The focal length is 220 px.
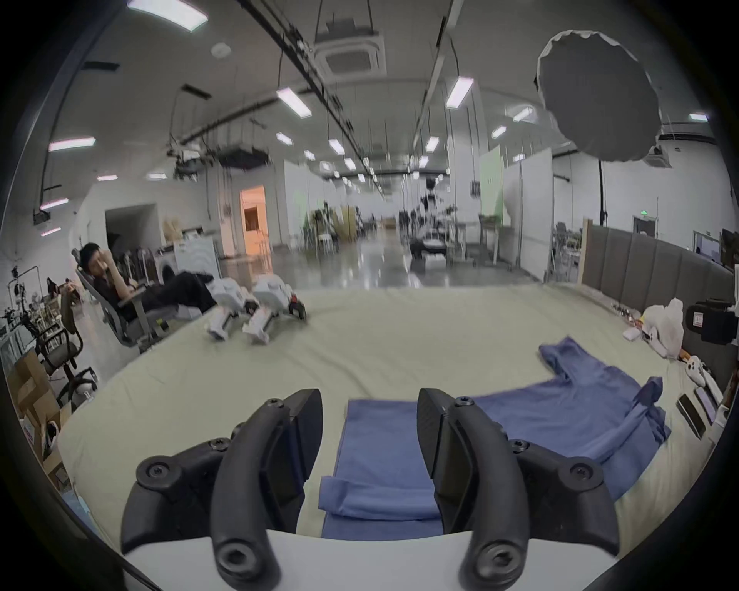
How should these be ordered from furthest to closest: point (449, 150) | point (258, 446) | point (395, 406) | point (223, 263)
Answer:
point (223, 263), point (449, 150), point (395, 406), point (258, 446)

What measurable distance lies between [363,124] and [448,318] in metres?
7.95

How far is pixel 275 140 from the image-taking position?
18.703 feet

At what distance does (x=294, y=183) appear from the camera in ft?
20.73

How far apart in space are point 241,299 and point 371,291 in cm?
53.7

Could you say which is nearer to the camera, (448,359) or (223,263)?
(448,359)

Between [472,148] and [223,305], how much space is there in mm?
6503

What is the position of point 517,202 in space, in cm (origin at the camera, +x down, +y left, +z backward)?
(-153.5, -241.3, -284.4)

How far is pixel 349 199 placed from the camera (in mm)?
7097

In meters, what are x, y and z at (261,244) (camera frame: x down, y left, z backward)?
(-1.699, 3.591, -6.565)

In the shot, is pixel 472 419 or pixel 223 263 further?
pixel 223 263

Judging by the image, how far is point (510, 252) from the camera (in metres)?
3.33

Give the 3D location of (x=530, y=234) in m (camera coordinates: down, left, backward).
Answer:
(-0.905, -2.352, -2.568)

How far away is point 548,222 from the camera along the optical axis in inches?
80.16

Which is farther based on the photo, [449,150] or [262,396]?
[449,150]

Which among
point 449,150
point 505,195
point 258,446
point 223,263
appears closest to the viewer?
point 258,446

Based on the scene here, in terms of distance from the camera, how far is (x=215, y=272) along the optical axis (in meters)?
2.12

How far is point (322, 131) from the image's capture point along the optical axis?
5813 mm

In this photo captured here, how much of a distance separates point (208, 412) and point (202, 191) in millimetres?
8307

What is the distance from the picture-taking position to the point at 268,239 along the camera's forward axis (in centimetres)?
654.2

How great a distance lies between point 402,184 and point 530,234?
5.16 metres

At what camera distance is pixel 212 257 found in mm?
2061

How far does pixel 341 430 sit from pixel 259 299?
1.618 ft
